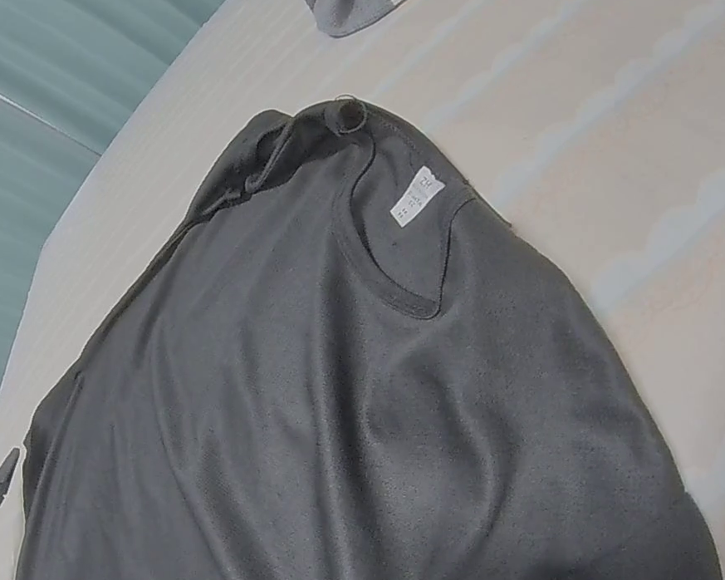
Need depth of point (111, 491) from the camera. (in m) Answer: 0.27m
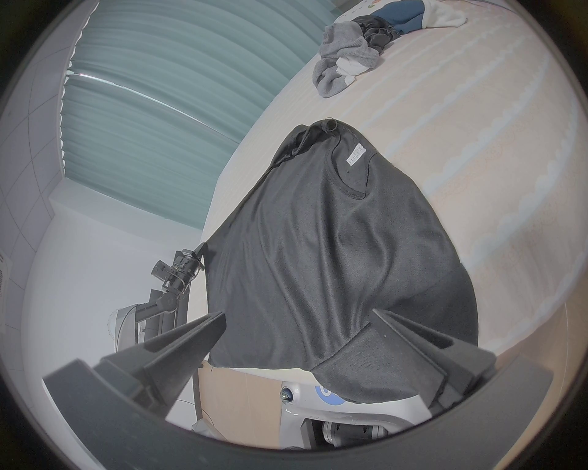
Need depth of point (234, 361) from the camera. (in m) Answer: 0.26m
